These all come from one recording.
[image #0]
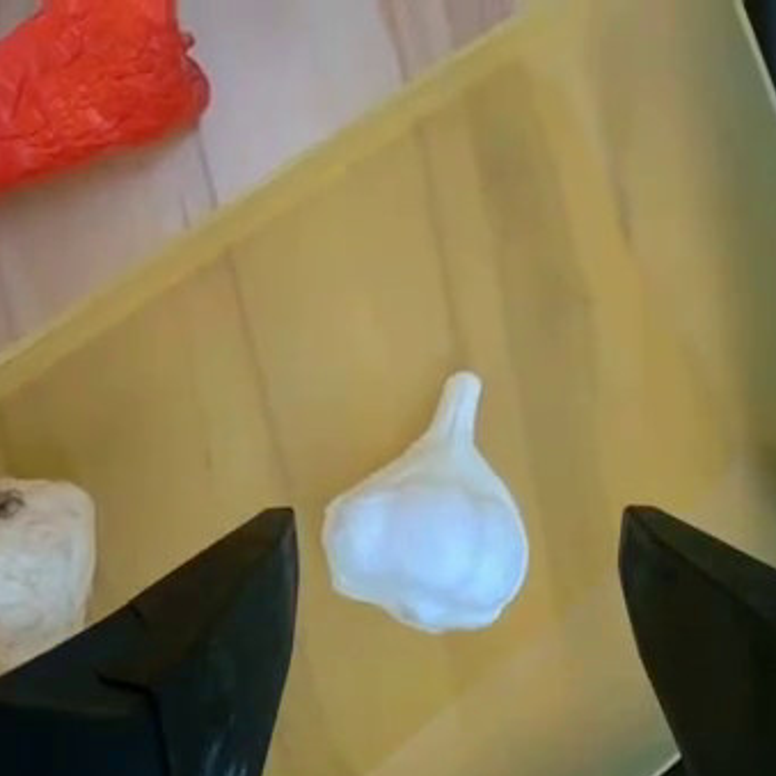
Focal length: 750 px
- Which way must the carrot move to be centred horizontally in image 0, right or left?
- right
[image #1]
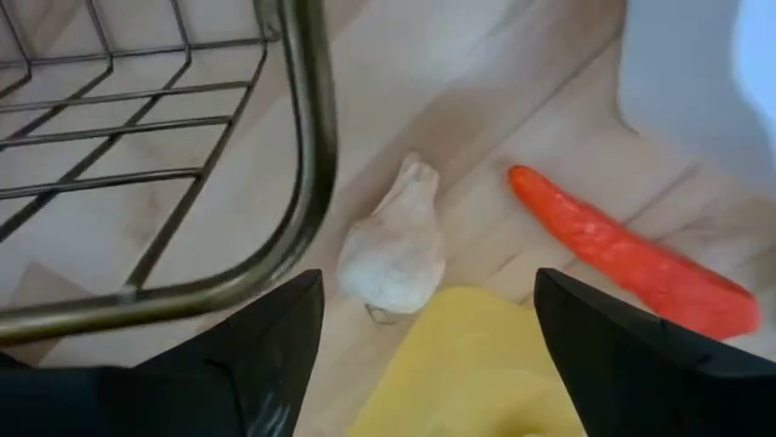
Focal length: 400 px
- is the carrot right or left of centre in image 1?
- right
